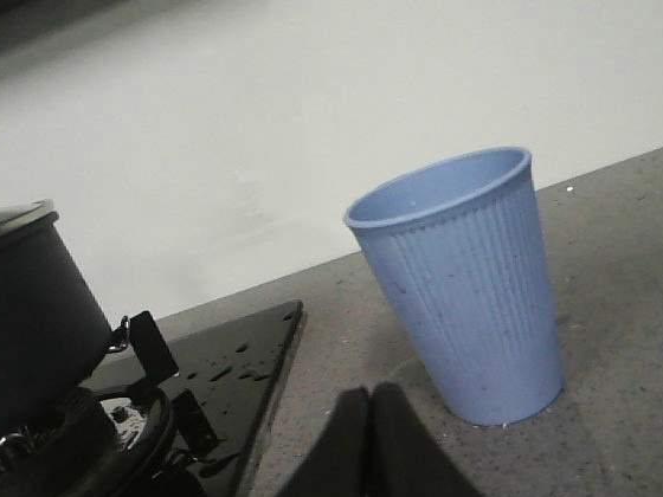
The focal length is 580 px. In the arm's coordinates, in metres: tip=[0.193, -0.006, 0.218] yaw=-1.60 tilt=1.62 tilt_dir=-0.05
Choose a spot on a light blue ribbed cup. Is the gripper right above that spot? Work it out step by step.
Light blue ribbed cup: at (463, 297)
Where the gripper would land: below the picture
Gap right in the picture ≈ 0.028 m
Gap up in the picture ≈ 0.108 m
Picture right, in the arm's axes = (cos(yaw), sin(yaw)) = (cos(-1.60), sin(-1.60)) = (-0.029, -1.000)
Picture up, in the arm's axes = (-sin(yaw), cos(yaw)) = (1.000, -0.029)
Move = gap right × picture right + gap up × picture up = 0.028 × (-0.029, -1.000) + 0.108 × (1.000, -0.029) = (0.107, -0.031) m
New position = tip + move = (0.193, -0.006) + (0.107, -0.031) = (0.300, -0.037) m
Distance to move = √(0.107² + (-0.031)²) = 0.111 m
Lined up (within 0.02 m)? 0.111 ≥ 0.02, so no
